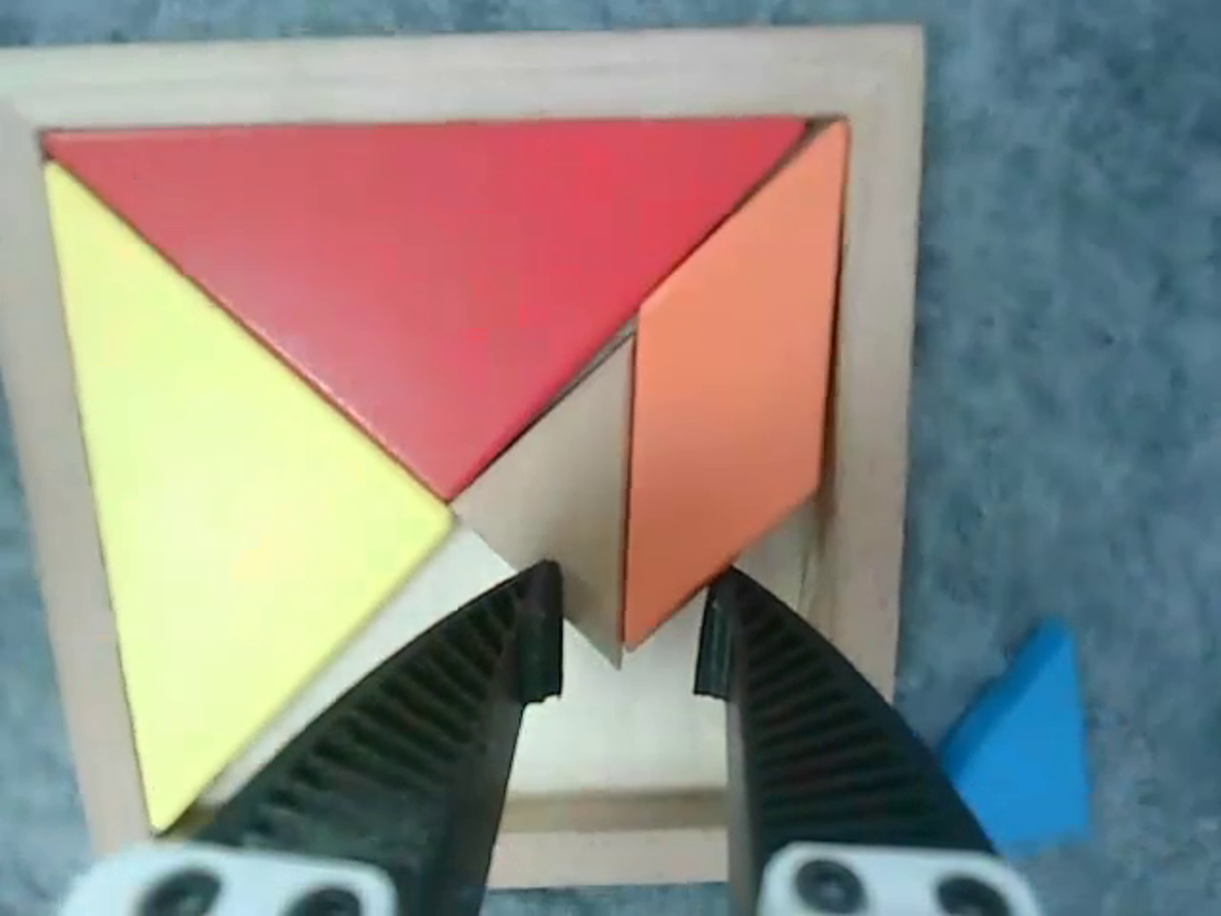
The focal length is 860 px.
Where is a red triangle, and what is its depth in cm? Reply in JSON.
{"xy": [439, 249], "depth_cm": 12.8}
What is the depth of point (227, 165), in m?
0.127
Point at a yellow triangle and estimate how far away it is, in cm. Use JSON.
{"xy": [210, 458], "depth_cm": 13.9}
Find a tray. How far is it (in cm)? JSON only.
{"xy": [888, 382], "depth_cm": 12.9}
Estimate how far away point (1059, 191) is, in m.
0.125
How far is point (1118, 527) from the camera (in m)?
0.136
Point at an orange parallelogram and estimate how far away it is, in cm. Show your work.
Pixel: (735, 382)
Endpoints: (634, 377), (828, 391)
Size in the image = √((828 - 634)² + (391 - 377)²) = 195 px
Physical size ≈ 2.9 cm
Depth = focal length · physical size / size in the image = 860 · 2.9 / 195 = 12.8 cm
